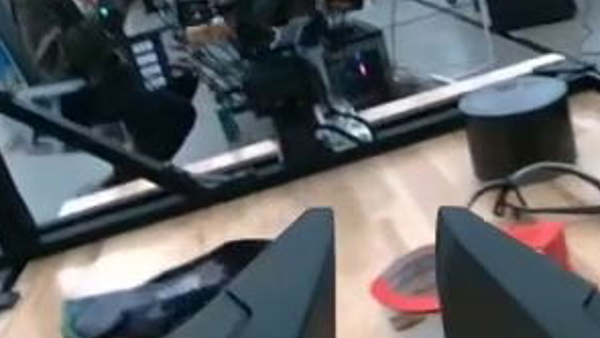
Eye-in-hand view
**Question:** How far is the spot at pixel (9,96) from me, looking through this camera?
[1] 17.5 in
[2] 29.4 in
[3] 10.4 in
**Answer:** [2]

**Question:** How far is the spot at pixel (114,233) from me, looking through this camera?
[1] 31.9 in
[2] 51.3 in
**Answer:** [1]

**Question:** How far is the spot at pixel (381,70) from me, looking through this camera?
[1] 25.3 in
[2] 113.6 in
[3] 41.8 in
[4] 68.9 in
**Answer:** [2]

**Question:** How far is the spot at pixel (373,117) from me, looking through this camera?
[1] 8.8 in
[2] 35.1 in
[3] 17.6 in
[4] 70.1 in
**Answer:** [2]

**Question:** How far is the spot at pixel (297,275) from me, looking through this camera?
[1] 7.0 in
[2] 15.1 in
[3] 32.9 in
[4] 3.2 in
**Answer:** [4]

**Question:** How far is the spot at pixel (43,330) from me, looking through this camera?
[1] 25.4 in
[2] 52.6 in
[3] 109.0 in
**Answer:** [1]

